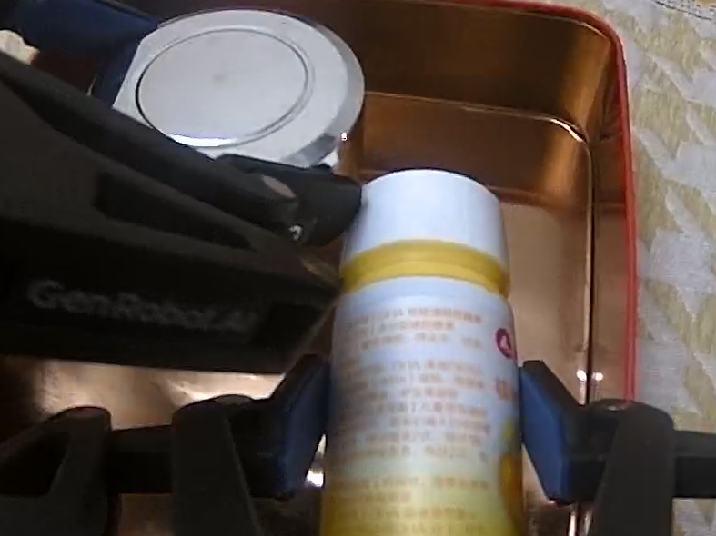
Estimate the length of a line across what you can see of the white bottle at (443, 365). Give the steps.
Physical size ≈ 3.6 cm
Endpoints: (332, 365), (516, 365)
Size in pixels = 516 - 332 = 184 px
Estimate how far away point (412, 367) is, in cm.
12.5
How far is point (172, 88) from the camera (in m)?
0.17
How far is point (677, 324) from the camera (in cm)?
21.0
